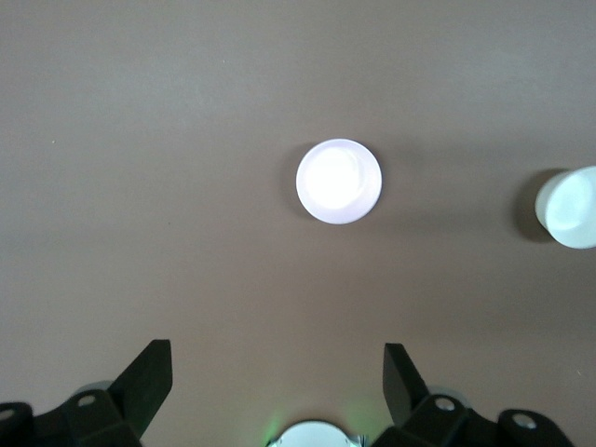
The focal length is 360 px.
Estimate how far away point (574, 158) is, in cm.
53.2
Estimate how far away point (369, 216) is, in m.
0.564
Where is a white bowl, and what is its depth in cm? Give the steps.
Pixel: (570, 207)
Endpoints: (565, 171), (565, 245)
Size in the image = 245 - 171 = 74 px
True size ~ 10.9 cm
Depth = focal length * true size / size in the image = 360 * 10.9 / 74 = 53.0 cm
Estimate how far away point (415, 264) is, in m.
0.584
